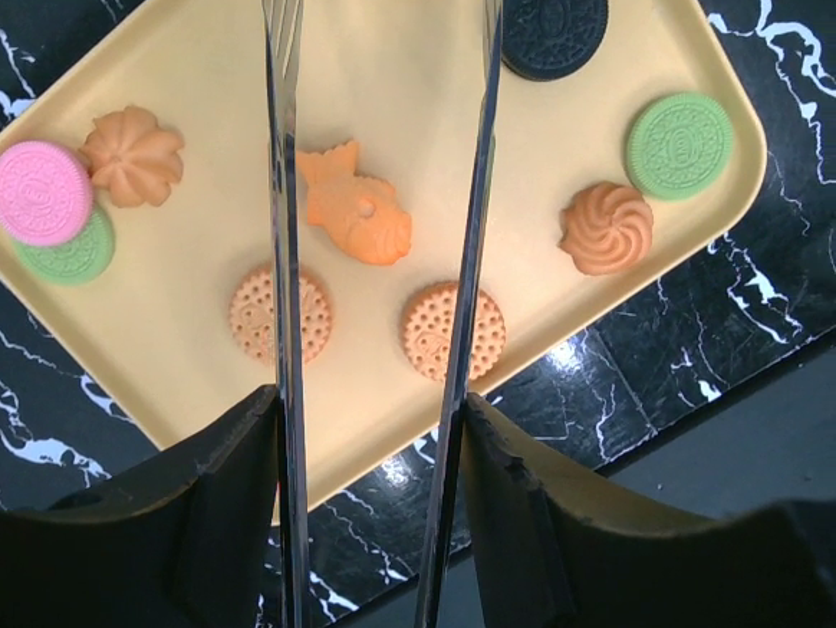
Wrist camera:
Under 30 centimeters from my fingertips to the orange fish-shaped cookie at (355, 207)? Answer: yes
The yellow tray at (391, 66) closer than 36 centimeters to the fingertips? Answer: yes
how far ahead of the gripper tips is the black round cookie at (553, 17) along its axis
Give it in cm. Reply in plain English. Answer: The remaining forward travel before the fingers are even with the black round cookie at (553, 17) is 16 centimeters.
